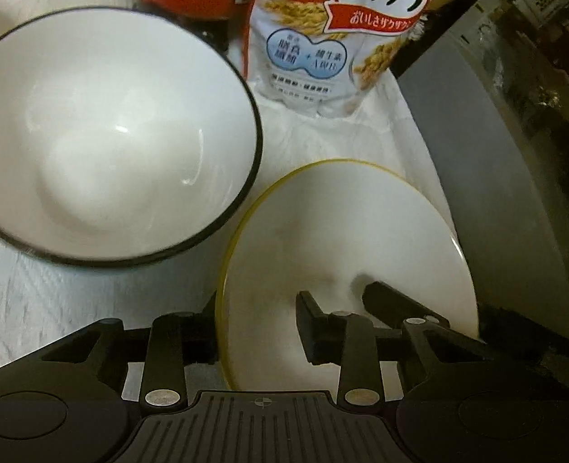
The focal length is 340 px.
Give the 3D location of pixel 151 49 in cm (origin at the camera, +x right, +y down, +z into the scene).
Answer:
(-6.8, -9.5, 15.0)

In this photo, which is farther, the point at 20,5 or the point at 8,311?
the point at 20,5

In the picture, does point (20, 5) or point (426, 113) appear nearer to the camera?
point (20, 5)

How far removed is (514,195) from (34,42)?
0.329 metres

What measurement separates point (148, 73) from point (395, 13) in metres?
0.197

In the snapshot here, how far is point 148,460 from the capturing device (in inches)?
1.70

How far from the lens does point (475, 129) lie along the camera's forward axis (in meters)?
0.257

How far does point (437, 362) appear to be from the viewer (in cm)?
7.2

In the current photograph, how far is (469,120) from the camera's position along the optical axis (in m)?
0.263

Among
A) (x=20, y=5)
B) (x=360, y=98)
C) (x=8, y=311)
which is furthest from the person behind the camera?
(x=360, y=98)

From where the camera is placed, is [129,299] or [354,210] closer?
[129,299]

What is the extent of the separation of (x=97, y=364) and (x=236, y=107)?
5.02 inches

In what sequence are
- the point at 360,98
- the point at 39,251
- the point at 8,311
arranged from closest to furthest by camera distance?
the point at 39,251 < the point at 8,311 < the point at 360,98

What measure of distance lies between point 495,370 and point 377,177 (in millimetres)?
121

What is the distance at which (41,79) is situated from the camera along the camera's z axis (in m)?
0.127

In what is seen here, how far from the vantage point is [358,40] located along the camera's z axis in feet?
0.710

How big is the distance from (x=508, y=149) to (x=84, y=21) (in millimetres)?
307

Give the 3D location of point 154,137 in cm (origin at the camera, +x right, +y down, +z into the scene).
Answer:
(-7.3, -5.3, 17.8)

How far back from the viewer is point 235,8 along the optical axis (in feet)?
0.658

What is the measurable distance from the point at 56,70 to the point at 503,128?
31.8cm

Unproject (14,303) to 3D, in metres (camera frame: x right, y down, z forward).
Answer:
(-0.128, 0.036, 0.123)

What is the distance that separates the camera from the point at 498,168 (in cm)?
23.9

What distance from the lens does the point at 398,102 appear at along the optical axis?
0.311m
